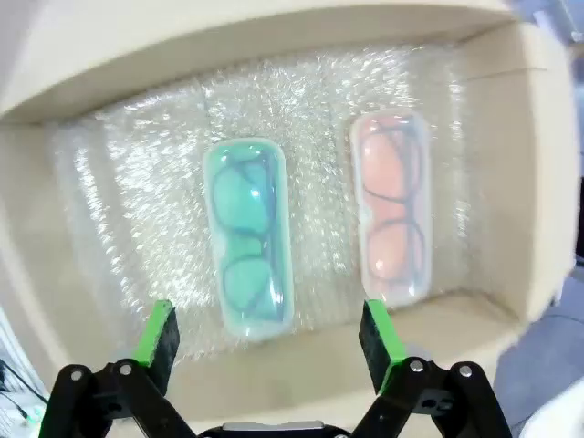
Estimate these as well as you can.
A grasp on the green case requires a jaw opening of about 6.2 centimeters.
